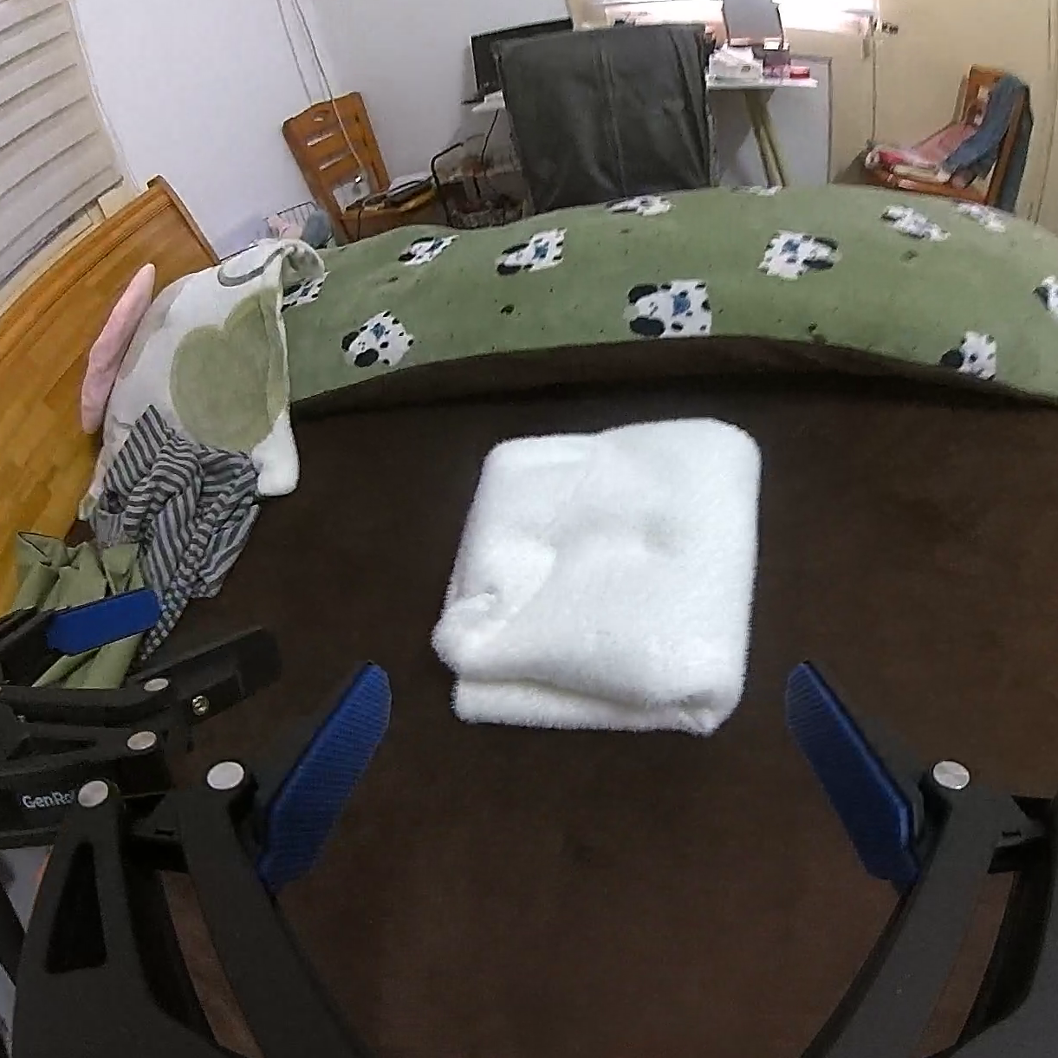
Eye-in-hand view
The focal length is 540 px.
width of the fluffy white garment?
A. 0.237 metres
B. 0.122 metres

A

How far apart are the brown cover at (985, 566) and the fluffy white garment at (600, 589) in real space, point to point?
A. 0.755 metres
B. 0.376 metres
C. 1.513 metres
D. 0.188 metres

B

